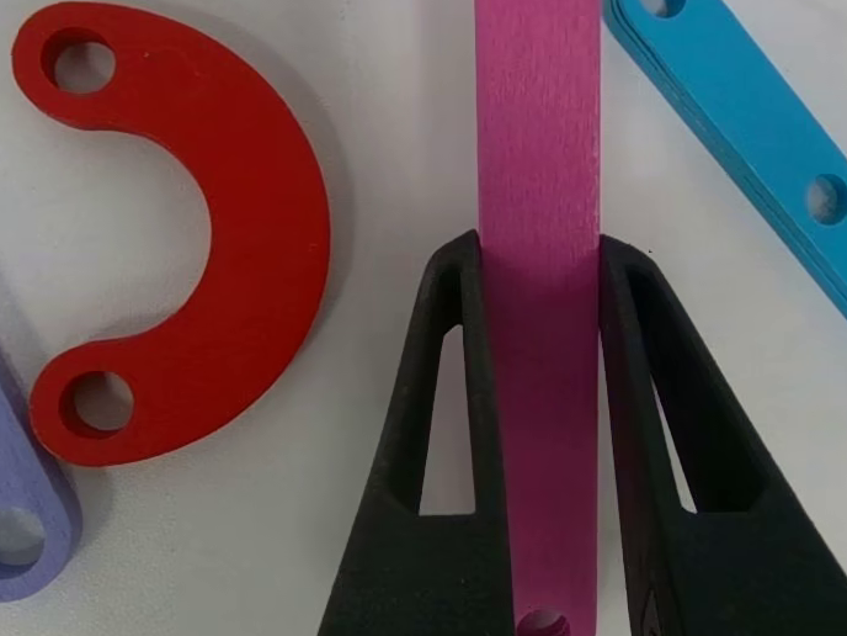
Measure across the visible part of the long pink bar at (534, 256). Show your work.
Actual size ≈ 1.8 cm
Edges: (480, 256), (598, 256)
Size in pixels = 598 - 480 = 118 px
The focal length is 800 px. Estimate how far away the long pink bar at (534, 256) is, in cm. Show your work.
Distance = focal length · actual size / size in pixels = 800 · 1.8 / 118 = 12.2 cm
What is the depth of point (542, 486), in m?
0.12
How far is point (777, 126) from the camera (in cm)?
15.1
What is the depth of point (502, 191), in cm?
11.7
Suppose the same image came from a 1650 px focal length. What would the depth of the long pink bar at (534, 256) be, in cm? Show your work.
Distance = focal length · actual size / size in pixels = 1650 · 1.8 / 118 = 25.2 cm
